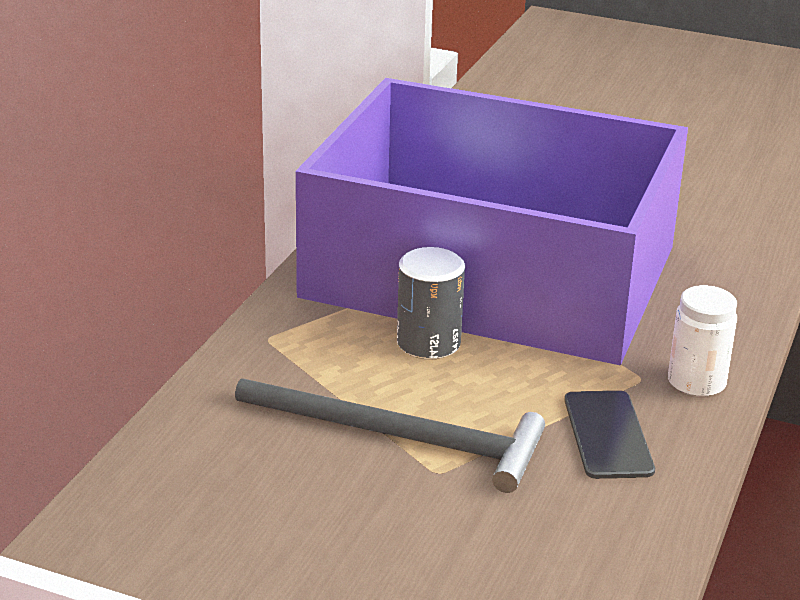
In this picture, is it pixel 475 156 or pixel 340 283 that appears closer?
pixel 340 283

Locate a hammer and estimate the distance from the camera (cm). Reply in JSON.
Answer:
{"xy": [408, 427], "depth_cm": 162.0}

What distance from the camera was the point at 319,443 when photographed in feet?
5.335

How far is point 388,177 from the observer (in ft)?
6.868

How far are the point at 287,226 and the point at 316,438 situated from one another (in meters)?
1.659

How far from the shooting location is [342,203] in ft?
5.877

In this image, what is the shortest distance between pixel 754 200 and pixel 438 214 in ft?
1.919

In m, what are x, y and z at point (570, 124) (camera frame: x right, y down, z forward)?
(0.216, -0.222, 1.964)

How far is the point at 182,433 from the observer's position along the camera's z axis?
5.365 ft

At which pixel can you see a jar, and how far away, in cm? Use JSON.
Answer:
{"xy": [702, 341], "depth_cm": 167.5}

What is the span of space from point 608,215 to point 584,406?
0.402 m

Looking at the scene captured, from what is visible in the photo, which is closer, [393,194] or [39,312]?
[393,194]

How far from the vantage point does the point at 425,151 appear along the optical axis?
6.741 feet

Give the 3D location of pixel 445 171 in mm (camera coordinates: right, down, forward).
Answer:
(60, -170, 2059)

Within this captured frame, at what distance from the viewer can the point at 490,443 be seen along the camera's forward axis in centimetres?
159.6

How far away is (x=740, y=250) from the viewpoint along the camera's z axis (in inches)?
79.11

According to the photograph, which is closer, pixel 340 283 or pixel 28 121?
pixel 340 283

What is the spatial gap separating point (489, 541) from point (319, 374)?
1.094 ft

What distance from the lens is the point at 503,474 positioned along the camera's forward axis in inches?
61.07
